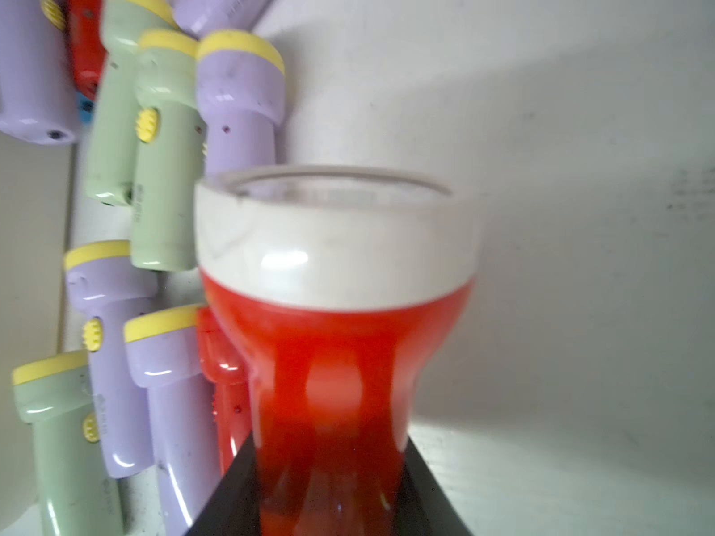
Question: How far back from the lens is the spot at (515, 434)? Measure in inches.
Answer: It's roughly 5.2 in from the lens.

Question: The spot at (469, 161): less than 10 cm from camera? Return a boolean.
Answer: false

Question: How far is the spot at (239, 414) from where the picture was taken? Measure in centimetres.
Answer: Looks like 12.8 cm.

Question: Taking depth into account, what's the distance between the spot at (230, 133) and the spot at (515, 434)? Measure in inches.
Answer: ~7.0 in

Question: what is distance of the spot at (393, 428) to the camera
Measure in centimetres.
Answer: About 6.4 cm from the camera.

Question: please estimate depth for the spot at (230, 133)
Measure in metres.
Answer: Its depth is about 0.139 m.

